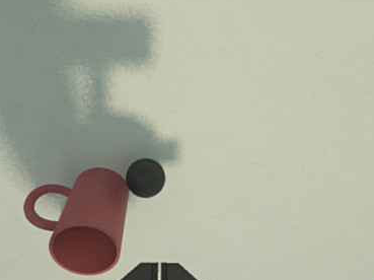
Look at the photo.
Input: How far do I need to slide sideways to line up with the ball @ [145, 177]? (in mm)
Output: Best guess: 16mm left.
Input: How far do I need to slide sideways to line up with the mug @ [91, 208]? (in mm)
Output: Best guess: 65mm left.
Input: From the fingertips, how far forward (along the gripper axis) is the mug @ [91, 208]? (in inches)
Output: Approx. 6.1in.
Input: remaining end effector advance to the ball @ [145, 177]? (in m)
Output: Estimated 0.190m.
